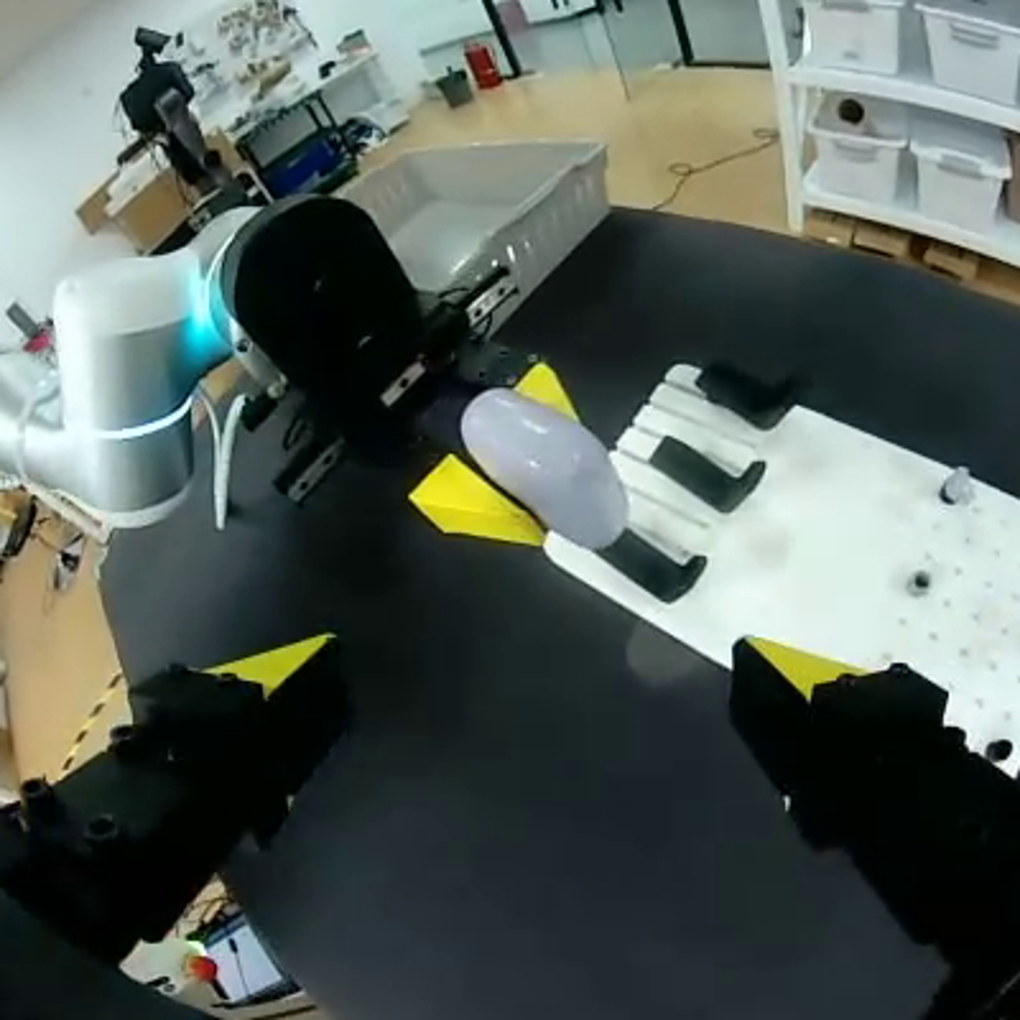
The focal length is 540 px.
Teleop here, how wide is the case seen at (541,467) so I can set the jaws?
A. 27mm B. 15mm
A. 27mm
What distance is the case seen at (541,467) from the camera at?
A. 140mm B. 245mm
A. 140mm
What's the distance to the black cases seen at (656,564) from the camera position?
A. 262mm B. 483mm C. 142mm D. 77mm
A. 262mm
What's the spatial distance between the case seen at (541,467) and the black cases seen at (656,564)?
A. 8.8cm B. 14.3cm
B. 14.3cm
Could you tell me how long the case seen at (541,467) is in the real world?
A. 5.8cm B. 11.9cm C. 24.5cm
A. 5.8cm
